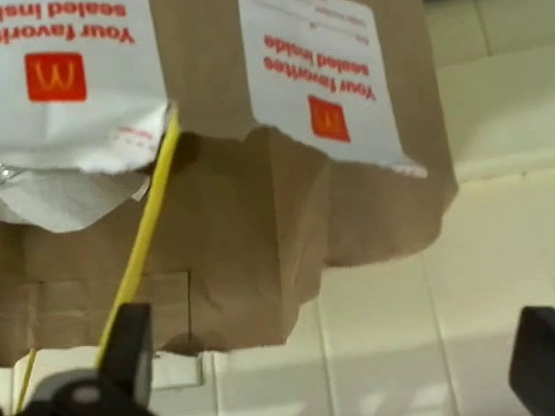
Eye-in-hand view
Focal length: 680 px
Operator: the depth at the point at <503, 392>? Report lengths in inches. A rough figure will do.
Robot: 18 inches.
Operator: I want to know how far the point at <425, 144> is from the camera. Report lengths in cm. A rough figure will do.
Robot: 23 centimetres.
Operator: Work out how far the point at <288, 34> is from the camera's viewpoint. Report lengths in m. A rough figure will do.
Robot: 0.22 metres.
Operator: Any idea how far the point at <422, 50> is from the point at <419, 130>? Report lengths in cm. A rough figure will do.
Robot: 4 centimetres.
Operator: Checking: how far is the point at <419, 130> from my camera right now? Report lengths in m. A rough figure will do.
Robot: 0.23 metres.
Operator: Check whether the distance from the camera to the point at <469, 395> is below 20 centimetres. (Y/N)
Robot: N.
